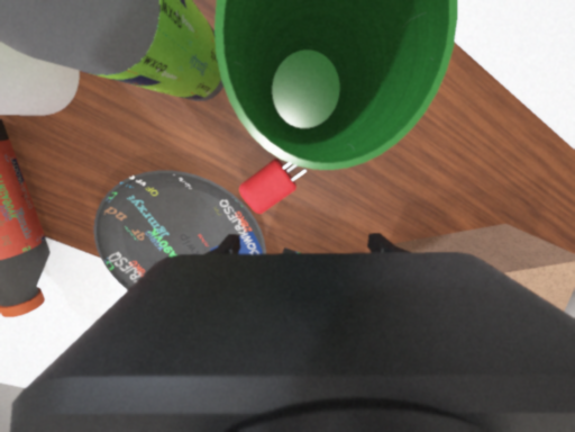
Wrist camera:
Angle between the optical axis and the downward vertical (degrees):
23 degrees
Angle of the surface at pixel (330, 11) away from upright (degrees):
7 degrees
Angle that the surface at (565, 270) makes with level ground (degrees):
0 degrees
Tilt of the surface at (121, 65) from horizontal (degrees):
90 degrees
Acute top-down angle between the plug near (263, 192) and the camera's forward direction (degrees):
57 degrees
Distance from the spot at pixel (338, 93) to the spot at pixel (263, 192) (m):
0.10 m
